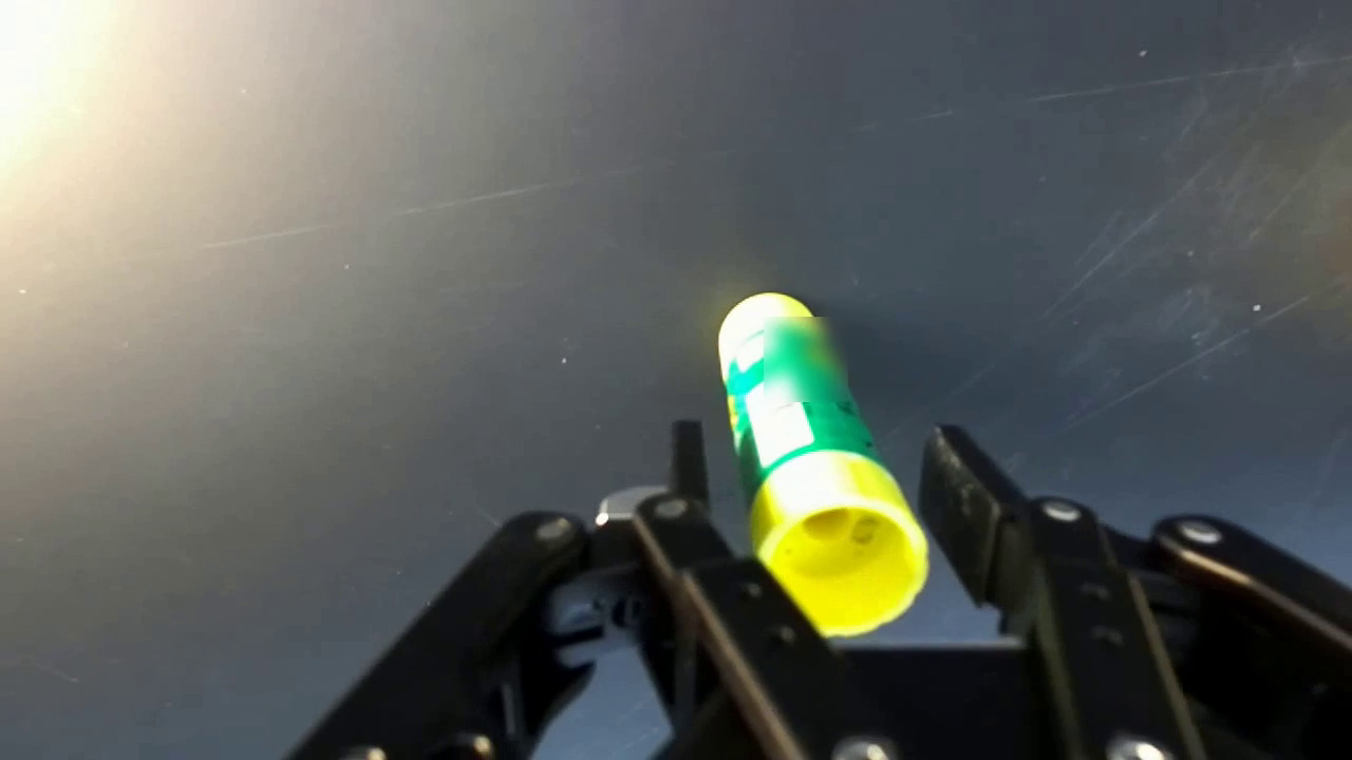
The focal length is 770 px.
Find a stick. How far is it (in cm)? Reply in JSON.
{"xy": [820, 481], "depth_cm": 13.8}
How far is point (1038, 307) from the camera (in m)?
0.237
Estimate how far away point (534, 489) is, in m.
0.264
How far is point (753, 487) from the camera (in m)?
0.153
